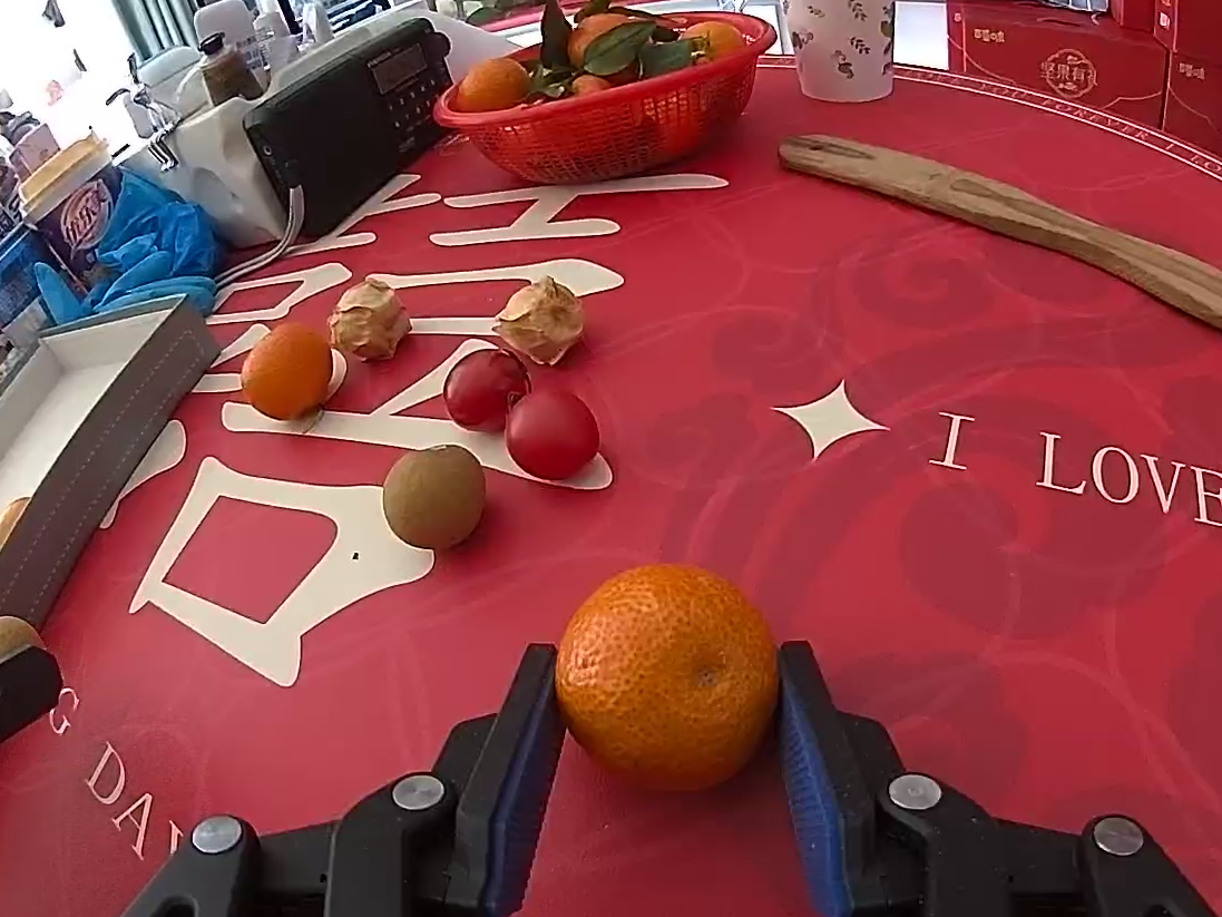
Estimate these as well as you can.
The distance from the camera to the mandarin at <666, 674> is 10.0 cm.
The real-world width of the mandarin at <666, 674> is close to 3.5 cm.
